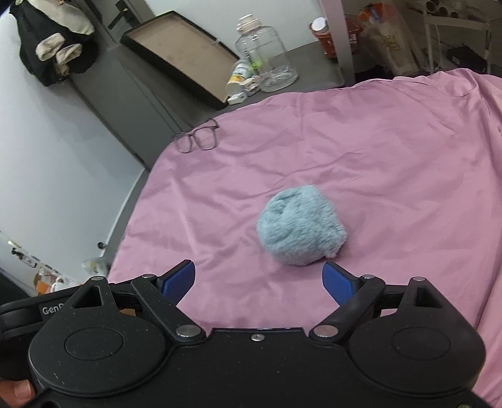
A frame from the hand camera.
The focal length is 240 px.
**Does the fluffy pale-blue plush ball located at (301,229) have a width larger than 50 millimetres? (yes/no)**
yes

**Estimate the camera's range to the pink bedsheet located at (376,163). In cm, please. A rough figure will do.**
27

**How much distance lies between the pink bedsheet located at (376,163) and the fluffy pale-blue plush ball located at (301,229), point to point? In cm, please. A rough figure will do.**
15

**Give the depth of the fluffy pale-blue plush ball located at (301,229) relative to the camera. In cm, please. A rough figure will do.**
21

